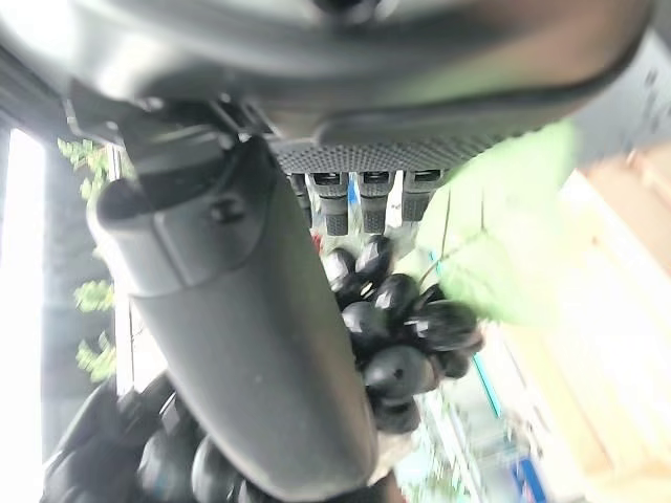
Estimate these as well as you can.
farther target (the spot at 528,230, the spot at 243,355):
spot at 528,230
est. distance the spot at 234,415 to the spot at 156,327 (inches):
1.0
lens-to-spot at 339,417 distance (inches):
3.2
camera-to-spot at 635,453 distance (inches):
20.5
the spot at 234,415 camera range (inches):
2.8
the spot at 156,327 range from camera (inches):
2.4
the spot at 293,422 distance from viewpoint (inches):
2.9
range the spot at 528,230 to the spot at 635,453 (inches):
26.5
